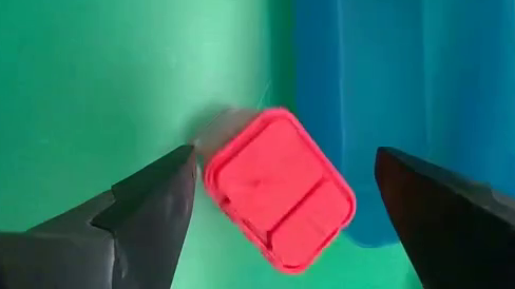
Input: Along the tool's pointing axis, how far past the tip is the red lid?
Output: 2 cm
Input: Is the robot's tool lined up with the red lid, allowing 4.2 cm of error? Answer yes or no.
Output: yes
